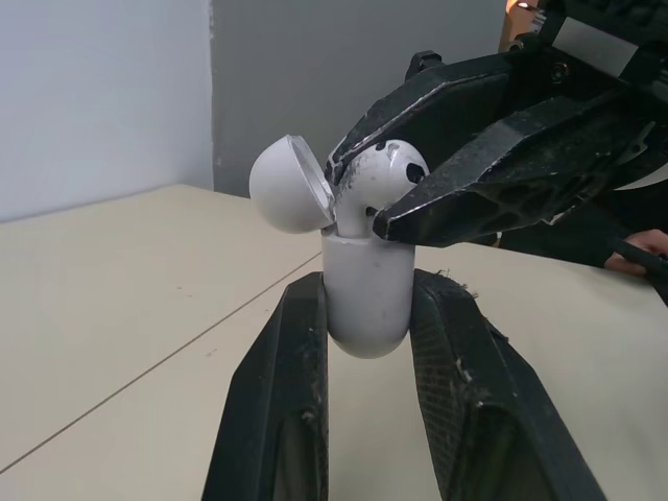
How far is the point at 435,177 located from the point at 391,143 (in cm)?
1.1

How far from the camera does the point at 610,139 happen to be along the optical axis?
9.4 cm

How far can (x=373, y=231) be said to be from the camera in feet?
0.259

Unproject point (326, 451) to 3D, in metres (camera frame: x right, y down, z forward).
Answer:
(-0.001, 0.032, 0.064)

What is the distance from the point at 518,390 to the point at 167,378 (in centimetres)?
26.2

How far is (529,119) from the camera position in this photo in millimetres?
86

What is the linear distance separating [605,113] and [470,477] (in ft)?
0.288

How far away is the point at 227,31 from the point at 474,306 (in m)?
0.829

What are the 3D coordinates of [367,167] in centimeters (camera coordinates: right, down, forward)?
(0.6, -1.6, 7.8)

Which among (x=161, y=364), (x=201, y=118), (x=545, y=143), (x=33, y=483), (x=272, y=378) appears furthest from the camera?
(x=201, y=118)

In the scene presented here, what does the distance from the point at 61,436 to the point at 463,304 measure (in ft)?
0.809

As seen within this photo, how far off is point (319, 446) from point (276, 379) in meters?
0.012

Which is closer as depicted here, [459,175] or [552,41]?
[459,175]

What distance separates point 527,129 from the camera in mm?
83

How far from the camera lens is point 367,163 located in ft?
0.259

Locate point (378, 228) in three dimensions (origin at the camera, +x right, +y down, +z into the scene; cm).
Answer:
(0.8, -0.4, 7.6)

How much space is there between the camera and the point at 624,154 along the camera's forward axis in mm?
98

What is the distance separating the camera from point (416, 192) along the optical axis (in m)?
0.077

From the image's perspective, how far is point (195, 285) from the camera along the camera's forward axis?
39.5 cm

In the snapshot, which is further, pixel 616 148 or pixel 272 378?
pixel 616 148

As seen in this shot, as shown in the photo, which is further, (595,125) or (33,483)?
(33,483)

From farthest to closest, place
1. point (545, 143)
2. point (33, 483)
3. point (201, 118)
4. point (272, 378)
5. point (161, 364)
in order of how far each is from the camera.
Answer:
point (201, 118), point (161, 364), point (33, 483), point (545, 143), point (272, 378)

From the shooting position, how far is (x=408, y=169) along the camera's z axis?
0.078m
